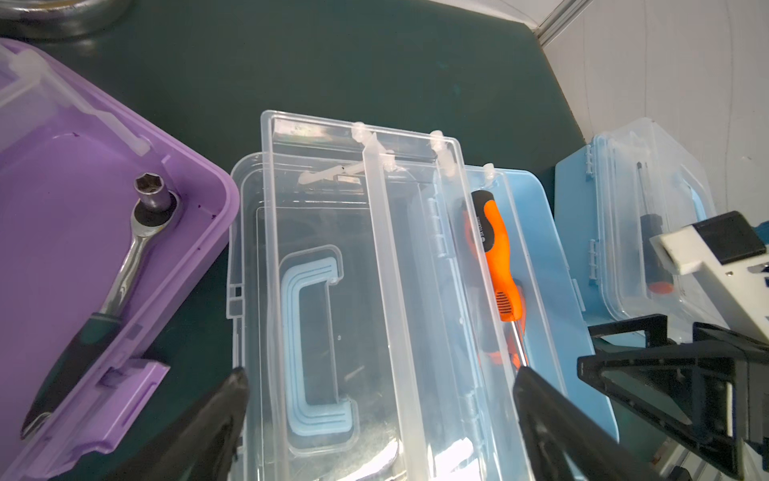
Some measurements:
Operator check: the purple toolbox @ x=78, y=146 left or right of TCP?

left

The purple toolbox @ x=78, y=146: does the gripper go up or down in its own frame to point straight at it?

up

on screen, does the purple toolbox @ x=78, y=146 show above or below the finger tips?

above

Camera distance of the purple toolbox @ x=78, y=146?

0.202 metres

